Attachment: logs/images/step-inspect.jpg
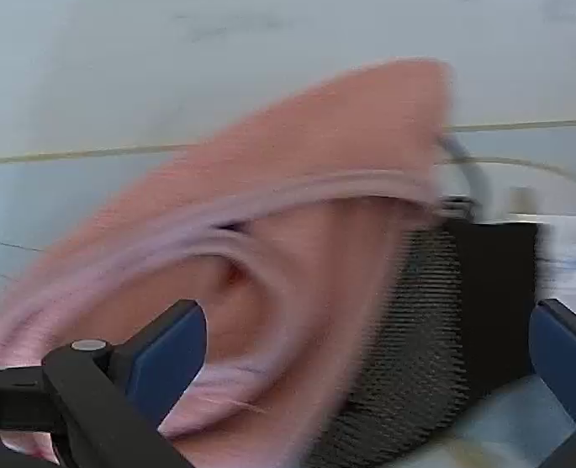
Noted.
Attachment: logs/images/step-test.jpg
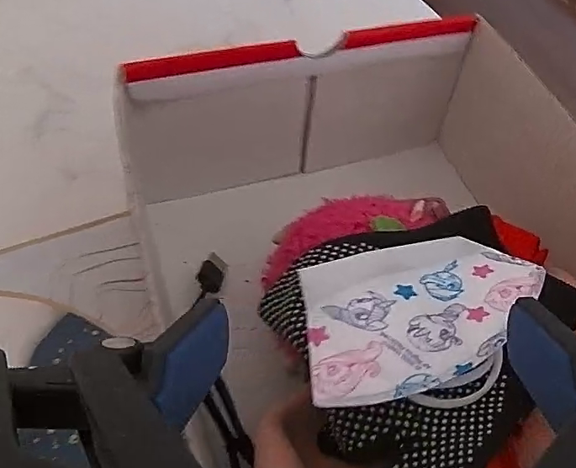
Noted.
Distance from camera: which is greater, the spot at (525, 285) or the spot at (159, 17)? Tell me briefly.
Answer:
I think the spot at (159, 17).
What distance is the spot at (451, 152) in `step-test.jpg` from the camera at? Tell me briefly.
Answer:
It's 16.1 inches away.
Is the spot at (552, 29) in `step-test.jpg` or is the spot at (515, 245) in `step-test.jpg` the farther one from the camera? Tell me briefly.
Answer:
The spot at (552, 29) in `step-test.jpg` is the farther one.
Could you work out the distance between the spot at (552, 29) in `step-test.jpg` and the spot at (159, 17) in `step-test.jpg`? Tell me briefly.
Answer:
Somewhere around 66.9 inches.
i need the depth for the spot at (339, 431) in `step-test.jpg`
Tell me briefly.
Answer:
I'd estimate 8.6 inches.
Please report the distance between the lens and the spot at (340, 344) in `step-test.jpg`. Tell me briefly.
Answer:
Around 8.9 inches.
